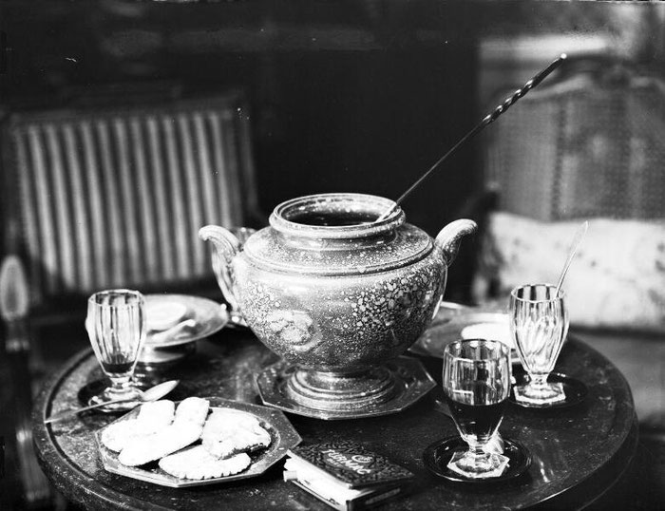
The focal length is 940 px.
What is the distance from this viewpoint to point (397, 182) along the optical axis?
2.51 metres

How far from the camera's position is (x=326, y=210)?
120 centimetres

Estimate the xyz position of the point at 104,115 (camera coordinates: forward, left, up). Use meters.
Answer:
(1.99, 0.48, 0.30)

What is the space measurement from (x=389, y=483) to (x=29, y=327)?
3.53ft

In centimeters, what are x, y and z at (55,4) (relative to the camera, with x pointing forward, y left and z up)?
(230, 68, 62)

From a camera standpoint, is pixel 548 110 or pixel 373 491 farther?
pixel 548 110

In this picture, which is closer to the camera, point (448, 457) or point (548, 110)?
point (448, 457)

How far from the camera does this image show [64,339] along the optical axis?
188 cm

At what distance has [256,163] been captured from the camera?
96.6 inches

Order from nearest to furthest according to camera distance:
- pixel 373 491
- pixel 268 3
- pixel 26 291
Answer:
pixel 373 491
pixel 26 291
pixel 268 3

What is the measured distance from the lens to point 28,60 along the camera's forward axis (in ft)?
7.55

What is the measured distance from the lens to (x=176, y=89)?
236 centimetres

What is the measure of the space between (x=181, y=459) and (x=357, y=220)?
1.28ft

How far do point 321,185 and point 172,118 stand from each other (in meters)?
0.56

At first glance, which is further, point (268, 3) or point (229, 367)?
point (268, 3)

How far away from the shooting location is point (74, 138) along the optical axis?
6.35ft

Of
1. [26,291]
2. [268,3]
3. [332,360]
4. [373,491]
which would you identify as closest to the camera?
[373,491]

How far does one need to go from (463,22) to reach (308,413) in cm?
174

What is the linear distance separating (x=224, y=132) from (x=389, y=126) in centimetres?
59

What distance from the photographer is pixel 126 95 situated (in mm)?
2316

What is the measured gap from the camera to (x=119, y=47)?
93.2 inches

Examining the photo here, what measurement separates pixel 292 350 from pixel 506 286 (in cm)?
115

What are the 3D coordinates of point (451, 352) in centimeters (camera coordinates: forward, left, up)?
(102, -13, -11)
